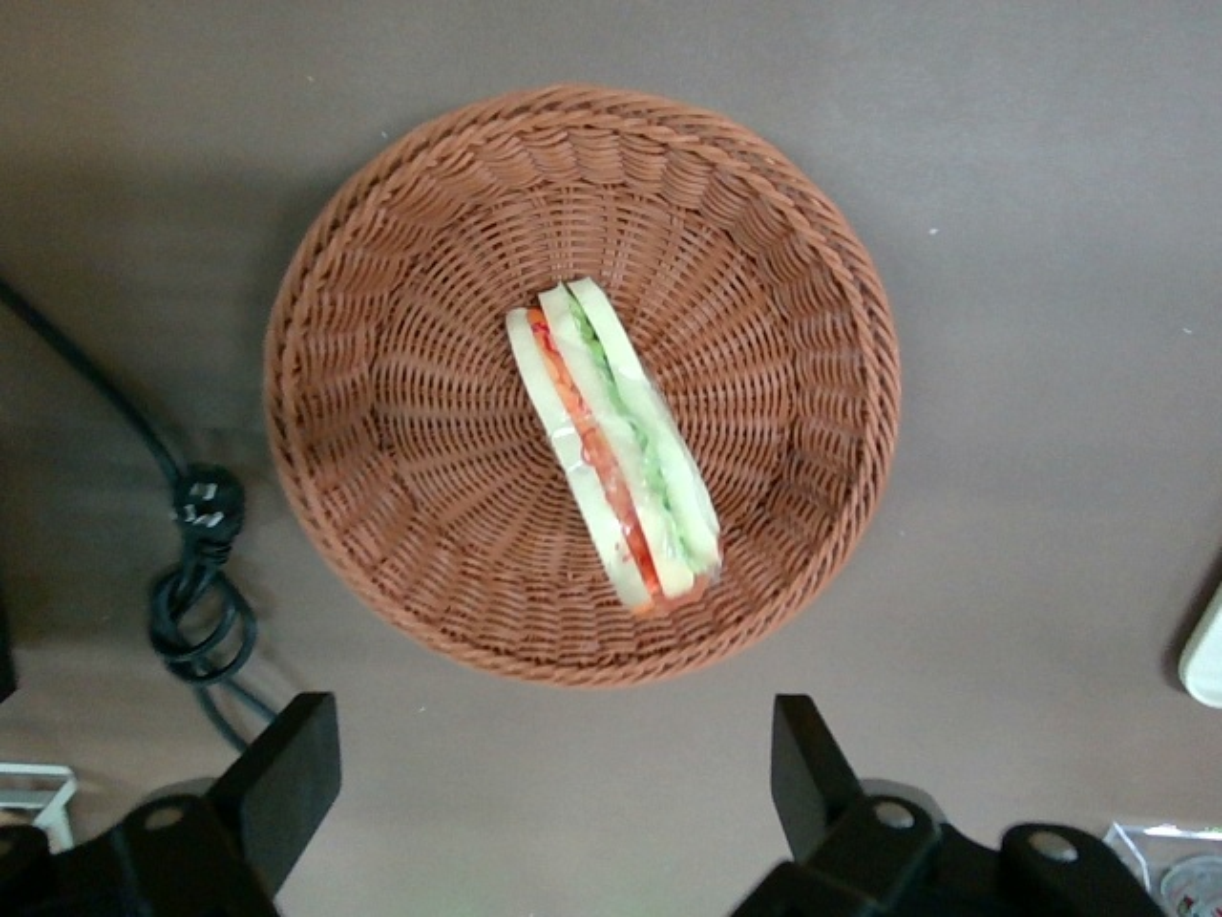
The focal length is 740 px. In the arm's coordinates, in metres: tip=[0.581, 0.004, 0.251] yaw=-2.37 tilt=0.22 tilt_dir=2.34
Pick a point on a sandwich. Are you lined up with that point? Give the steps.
Sandwich: pixel (611, 442)
Going straight down, the gripper lands at: (584, 451)
Gap right in the image: about 0.011 m
Gap up in the image: about 0.003 m
Image right, in the arm's axes = (cos(yaw), sin(yaw)) = (cos(-2.37), sin(-2.37)) = (-0.717, -0.697)
Image up, in the arm's axes = (-sin(yaw), cos(yaw)) = (0.697, -0.717)
Move = gap right * image right + gap up * image up = 0.011 * (-0.717, -0.697) + 0.003 * (0.697, -0.717) = (-0.006, -0.010) m
Goal = tip + move = (0.581, 0.004) + (-0.006, -0.010) = (0.575, -0.006) m
Length of the move = sqrt((-0.006)^2 + (-0.010)^2) = 0.012 m
Lined up (within 0.02 m)? 0.012 < 0.02, so yes
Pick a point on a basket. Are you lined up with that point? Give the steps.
Basket: pixel (400, 438)
Going straight down, the gripper lands at: (584, 451)
Gap right in the image: about -0.101 m
Gap up in the image: about -0.022 m
Image right, in the arm's axes = (cos(yaw), sin(yaw)) = (cos(-2.37), sin(-2.37)) = (-0.717, -0.697)
Image up, in the arm's axes = (-sin(yaw), cos(yaw)) = (0.697, -0.717)
Move = gap right * image right + gap up * image up = -0.101 * (-0.717, -0.697) + (-0.022) * (0.697, -0.717) = (0.057, 0.086) m
Goal = tip + move = (0.581, 0.004) + (0.057, 0.086) = (0.638, 0.090) m
Length of the move = sqrt(0.057^2 + 0.086^2) = 0.103 m
Lined up (within 0.02 m)? 0.103 >= 0.02, so no
